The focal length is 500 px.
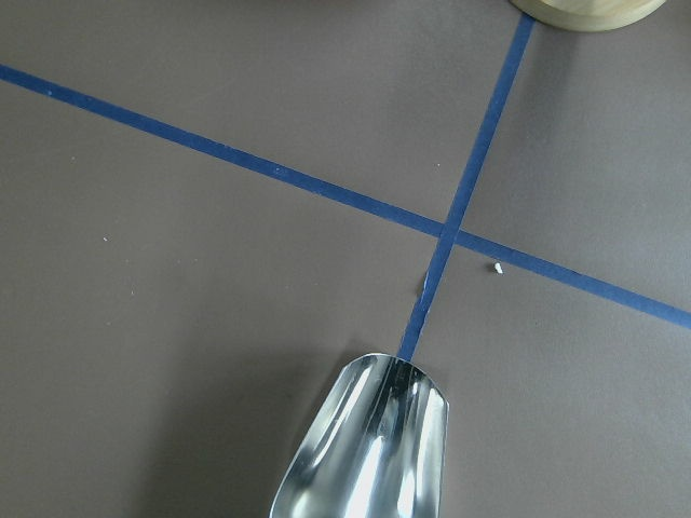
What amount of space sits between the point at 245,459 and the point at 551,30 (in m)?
0.35

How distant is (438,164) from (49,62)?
273 millimetres

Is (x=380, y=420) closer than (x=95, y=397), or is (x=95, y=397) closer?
(x=380, y=420)

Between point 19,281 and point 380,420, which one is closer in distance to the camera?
point 380,420

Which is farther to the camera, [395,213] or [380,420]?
[395,213]

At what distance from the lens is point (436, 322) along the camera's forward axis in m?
0.33

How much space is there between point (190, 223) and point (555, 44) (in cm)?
27.2

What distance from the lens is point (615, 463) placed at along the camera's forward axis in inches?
12.72

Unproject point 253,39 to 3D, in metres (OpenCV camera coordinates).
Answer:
(-0.063, -0.147, 0.337)

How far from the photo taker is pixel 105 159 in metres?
0.34

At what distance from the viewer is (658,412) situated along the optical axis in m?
0.32

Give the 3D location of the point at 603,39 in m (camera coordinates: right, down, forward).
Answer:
(0.172, -0.147, 0.335)

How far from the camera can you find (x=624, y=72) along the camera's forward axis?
0.33 m

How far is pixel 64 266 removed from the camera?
332mm

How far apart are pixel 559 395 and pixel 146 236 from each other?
0.956ft

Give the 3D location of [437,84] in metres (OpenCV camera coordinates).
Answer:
(0.061, -0.116, 0.334)

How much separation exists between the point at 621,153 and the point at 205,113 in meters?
0.28

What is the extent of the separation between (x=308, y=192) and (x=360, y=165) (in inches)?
1.53

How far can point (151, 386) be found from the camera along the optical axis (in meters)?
0.33

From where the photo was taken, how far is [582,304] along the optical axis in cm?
32.7

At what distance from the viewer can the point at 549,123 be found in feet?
1.09
